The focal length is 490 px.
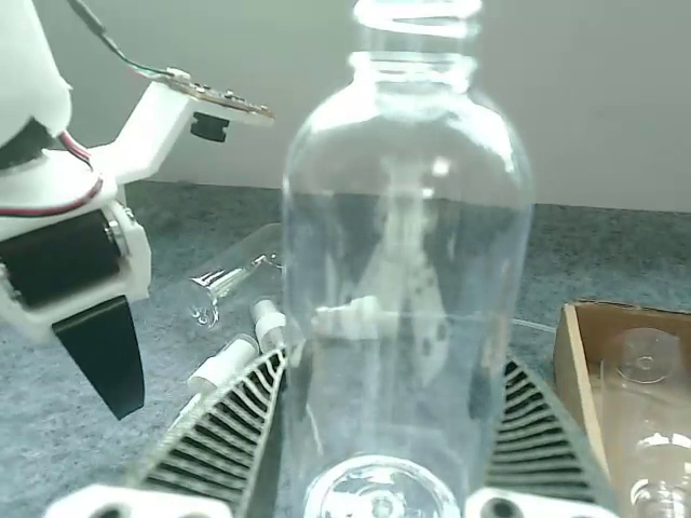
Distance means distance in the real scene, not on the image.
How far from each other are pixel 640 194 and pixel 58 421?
0.473 metres

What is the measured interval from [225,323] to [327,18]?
263 millimetres

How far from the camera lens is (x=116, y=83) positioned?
0.469 meters

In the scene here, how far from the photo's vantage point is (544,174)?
446mm

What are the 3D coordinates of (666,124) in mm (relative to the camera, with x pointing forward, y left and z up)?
(403, -255, 112)

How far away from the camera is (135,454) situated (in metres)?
0.245

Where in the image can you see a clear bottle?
[405,216]

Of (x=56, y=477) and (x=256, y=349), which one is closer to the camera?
(x=56, y=477)

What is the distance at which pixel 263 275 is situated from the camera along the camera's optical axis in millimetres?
375

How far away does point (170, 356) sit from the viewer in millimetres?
303

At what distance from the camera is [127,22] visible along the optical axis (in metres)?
0.433

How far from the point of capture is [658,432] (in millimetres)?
246

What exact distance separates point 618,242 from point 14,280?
1.330 feet

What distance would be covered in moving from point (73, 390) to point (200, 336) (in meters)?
0.075

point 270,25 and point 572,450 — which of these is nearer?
point 572,450

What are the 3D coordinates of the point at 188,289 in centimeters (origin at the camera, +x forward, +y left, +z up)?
(36.1, 12.6, -2.3)

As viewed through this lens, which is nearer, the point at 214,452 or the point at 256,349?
the point at 214,452

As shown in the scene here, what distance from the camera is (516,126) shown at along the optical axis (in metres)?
0.427
